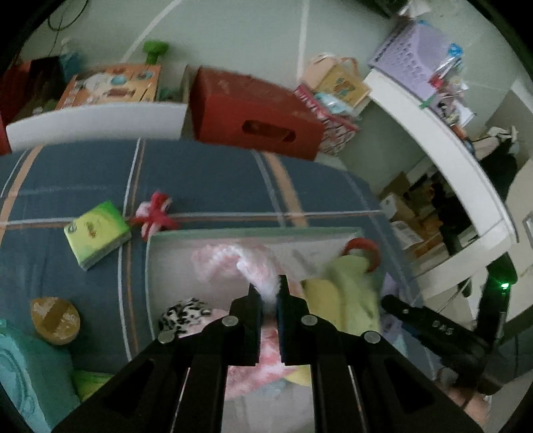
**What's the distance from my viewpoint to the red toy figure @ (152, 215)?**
~17.8 cm

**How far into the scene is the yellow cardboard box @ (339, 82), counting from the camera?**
~50.6 cm

